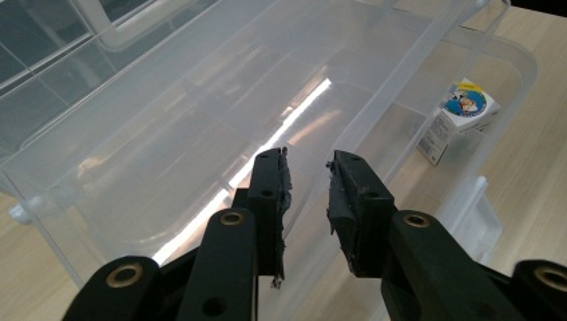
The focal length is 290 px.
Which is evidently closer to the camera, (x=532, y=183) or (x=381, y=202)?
(x=381, y=202)

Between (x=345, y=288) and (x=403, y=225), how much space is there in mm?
202

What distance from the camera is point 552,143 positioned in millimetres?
293

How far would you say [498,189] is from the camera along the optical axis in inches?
10.82

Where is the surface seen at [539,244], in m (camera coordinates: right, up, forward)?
(0.216, -0.070, 0.243)

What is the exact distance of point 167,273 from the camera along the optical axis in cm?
6.3

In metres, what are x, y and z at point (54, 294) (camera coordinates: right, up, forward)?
(-0.223, -0.130, 0.280)

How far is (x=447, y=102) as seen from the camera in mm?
256

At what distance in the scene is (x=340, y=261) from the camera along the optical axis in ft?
0.849

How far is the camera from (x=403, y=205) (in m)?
0.280

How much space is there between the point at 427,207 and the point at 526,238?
0.080m

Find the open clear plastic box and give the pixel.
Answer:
(201, 126)

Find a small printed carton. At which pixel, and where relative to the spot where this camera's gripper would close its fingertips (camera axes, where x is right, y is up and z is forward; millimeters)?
[459,117], offset (140, 45, 132)

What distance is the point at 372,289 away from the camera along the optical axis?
0.243 m

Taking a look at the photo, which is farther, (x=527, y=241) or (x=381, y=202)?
(x=527, y=241)

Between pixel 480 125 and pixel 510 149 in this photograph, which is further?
pixel 510 149

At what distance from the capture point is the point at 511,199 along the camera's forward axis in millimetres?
268

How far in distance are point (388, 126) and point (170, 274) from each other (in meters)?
0.284

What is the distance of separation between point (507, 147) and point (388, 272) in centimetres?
30.5
